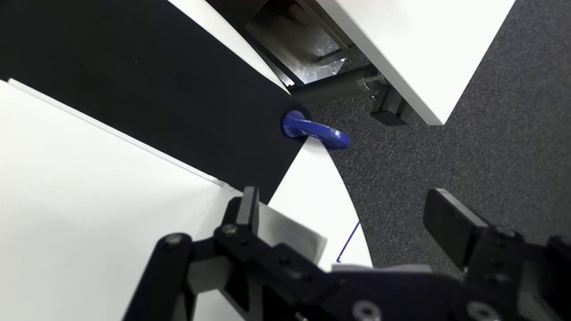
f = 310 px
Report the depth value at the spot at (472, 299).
~0.073 m

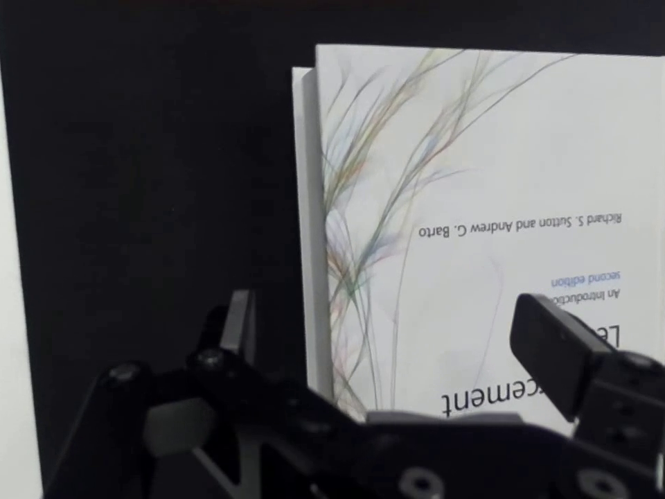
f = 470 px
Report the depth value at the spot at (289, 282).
~0.224 m

